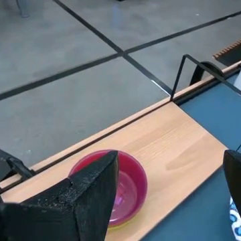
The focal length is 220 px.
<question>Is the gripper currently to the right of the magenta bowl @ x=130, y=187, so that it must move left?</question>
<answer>Yep</answer>
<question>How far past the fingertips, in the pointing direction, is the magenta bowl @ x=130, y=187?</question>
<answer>It's 20.2 centimetres.</answer>
